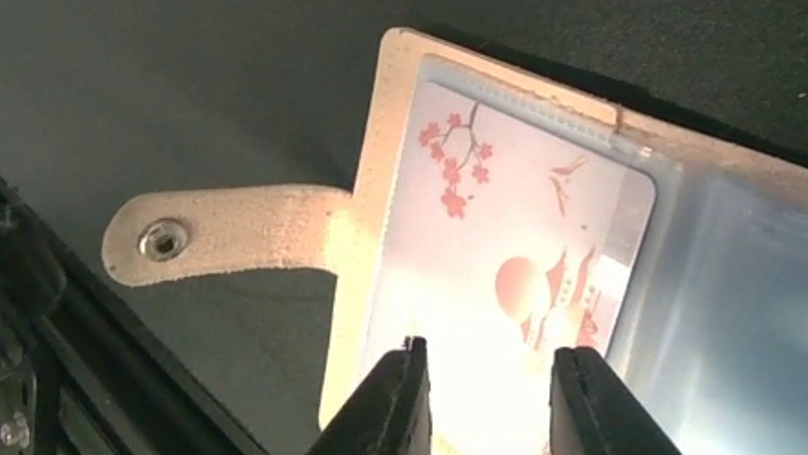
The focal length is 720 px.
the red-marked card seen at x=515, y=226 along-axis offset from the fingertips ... 1.6 in
